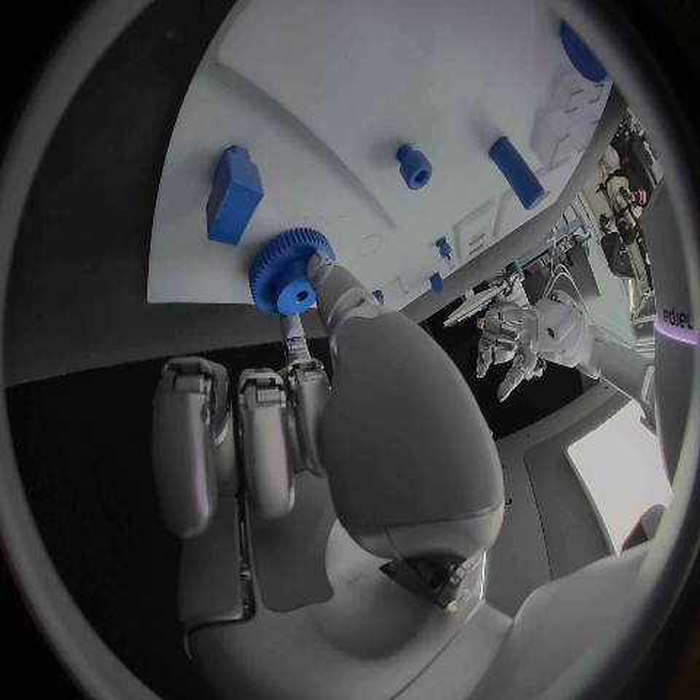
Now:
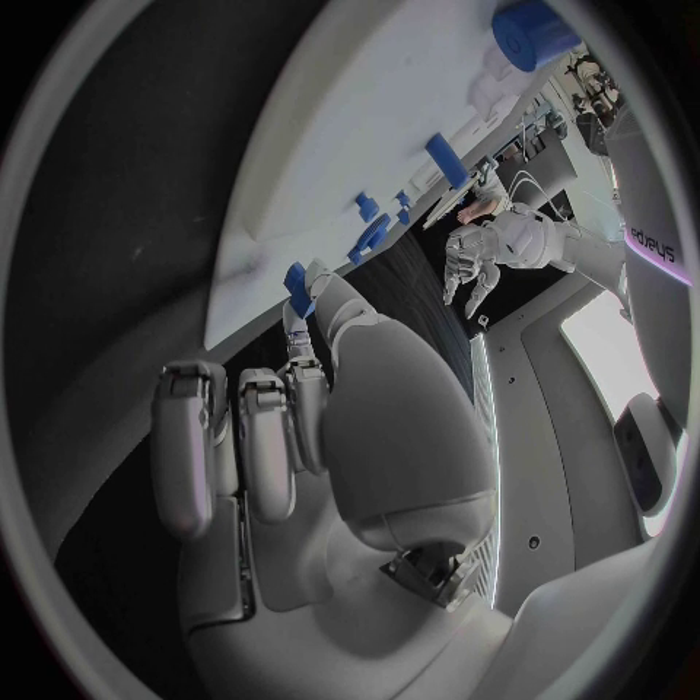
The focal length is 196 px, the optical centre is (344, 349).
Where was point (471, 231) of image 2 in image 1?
[512, 308]
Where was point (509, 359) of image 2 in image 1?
[509, 479]
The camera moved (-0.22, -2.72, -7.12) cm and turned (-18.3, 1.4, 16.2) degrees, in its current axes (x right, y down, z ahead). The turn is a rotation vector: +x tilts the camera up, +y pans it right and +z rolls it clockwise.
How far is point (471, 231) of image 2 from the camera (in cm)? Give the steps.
In image 1: (512, 308)
Lens distortion: too large to triangulate
Estimated depth: about 29.4 cm
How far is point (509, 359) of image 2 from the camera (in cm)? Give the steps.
In image 1: (509, 479)
Lens distortion: too large to triangulate
Estimated depth: about 189.8 cm
